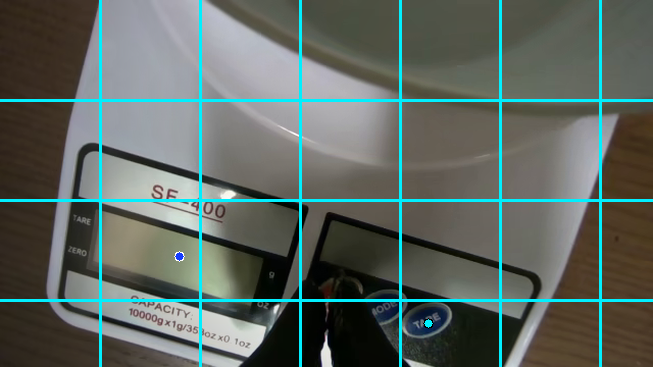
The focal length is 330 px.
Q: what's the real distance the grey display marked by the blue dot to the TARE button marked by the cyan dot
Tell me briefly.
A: Straight line: 3.1 in.
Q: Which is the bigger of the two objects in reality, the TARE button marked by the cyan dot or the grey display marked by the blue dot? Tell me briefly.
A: the grey display
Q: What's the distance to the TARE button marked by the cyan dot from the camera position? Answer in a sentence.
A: The depth is 4.0 in.
